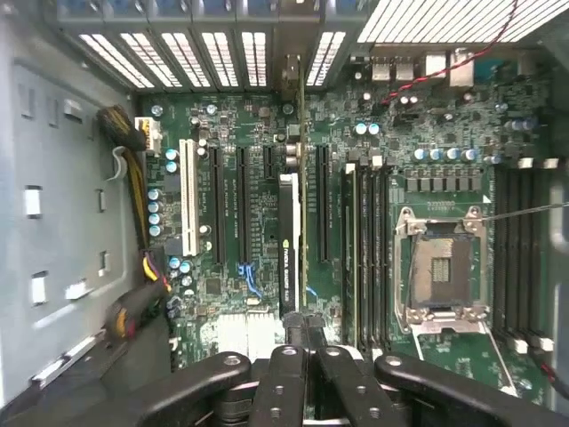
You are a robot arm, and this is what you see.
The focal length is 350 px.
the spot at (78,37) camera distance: 17 cm
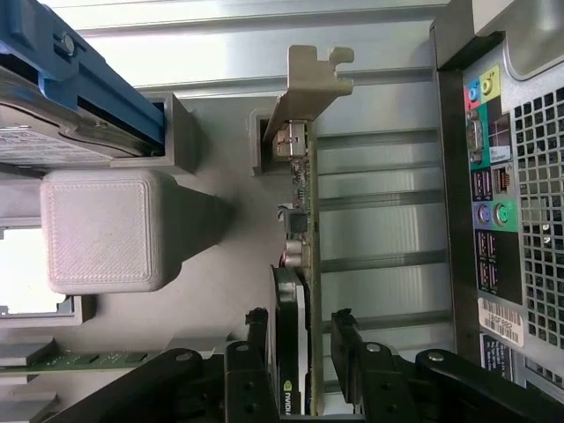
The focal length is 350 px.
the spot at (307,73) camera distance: 10 cm
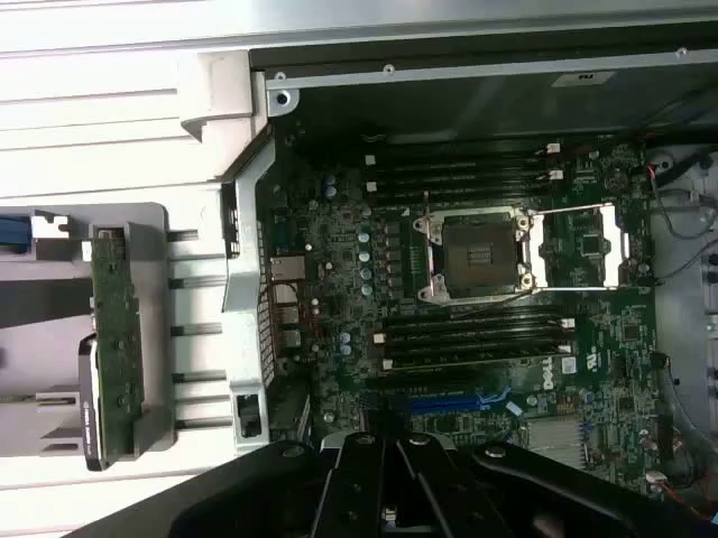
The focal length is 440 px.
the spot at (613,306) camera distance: 36 cm
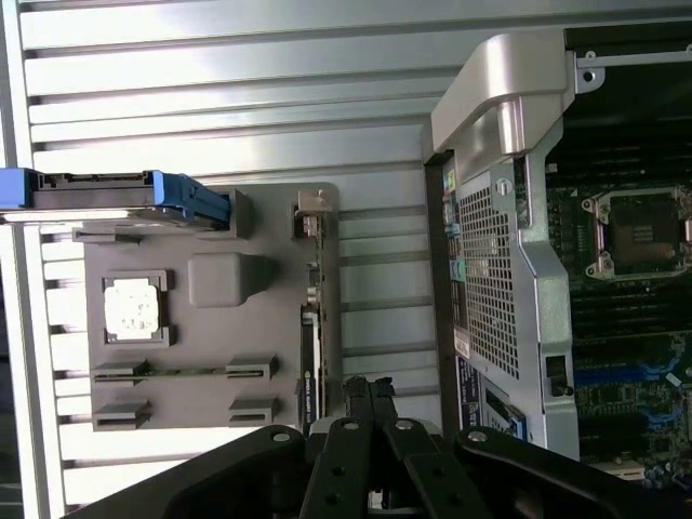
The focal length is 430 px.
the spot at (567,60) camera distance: 20 cm
